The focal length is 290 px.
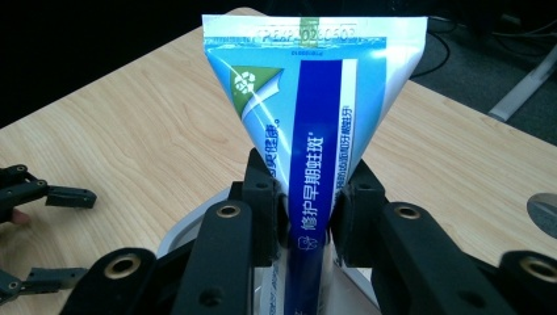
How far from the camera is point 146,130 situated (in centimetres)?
35.4

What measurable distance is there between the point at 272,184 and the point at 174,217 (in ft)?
0.766

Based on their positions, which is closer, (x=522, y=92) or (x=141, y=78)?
(x=141, y=78)

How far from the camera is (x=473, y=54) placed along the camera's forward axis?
1.425 meters

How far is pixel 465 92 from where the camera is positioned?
1.272 m

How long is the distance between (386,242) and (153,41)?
29.99 inches

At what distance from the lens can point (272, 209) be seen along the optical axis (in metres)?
0.076

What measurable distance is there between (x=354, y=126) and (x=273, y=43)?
0.031 meters

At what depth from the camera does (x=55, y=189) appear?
0.266 meters

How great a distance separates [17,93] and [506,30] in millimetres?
2082

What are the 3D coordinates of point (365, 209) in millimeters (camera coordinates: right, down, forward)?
(23, 14, 76)

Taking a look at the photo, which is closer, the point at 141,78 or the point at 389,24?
the point at 389,24

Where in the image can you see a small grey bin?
[191, 231]

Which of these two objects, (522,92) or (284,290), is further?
(522,92)

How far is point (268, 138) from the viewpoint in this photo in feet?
0.265

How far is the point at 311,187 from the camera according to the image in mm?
81

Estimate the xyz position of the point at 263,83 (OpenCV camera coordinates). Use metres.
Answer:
(-0.004, -0.020, 0.078)

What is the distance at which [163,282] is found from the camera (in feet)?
0.207
